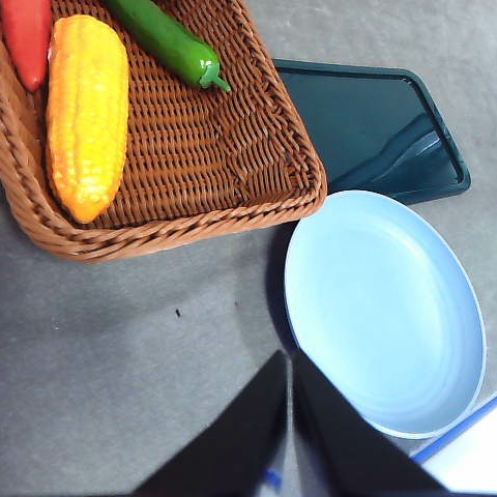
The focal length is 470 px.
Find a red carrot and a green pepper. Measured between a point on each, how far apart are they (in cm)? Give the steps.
Red carrot: pixel (27, 35), depth ≈ 29.1 cm
Green pepper: pixel (170, 42), depth ≈ 34.7 cm
Gap across the image ≈ 7.7 cm
Depth gap = 34.7 - 29.1 = 5.6 cm
Straight-line distance = √(gap across the image² + depth gap²) = √(7.7² + 5.6²) = 9.5 cm
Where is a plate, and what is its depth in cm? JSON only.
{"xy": [386, 312], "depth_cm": 39.8}
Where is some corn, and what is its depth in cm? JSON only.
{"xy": [87, 113], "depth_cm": 26.6}
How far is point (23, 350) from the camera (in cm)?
25.5
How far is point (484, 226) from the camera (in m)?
0.53
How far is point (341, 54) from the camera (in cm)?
52.5
